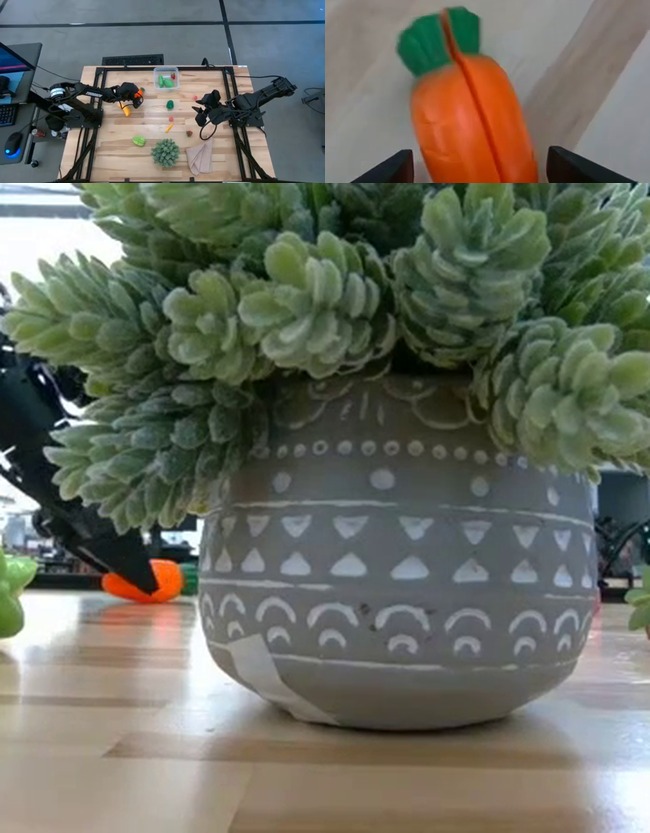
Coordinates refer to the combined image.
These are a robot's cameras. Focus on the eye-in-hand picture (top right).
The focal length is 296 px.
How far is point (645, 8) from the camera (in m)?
0.139
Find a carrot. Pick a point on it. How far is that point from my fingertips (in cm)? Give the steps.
Where the fingertips would meet: at (478, 161), depth ≈ 11.0 cm
Carrot: at (472, 148), depth ≈ 8.4 cm
Forward = object depth − fingertip depth = 8.4 − 11.0 = -2.6 cm
Right of the fingertips ≈ -0.4 cm
Down from the fingertips ≈ -0.8 cm
Total distance = √(forward² + right² + down²) = √((-2.6)² + (-0.4)² + (-0.8)²) = 2.7 cm
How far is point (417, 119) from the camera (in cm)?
9.4
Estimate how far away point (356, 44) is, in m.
0.142
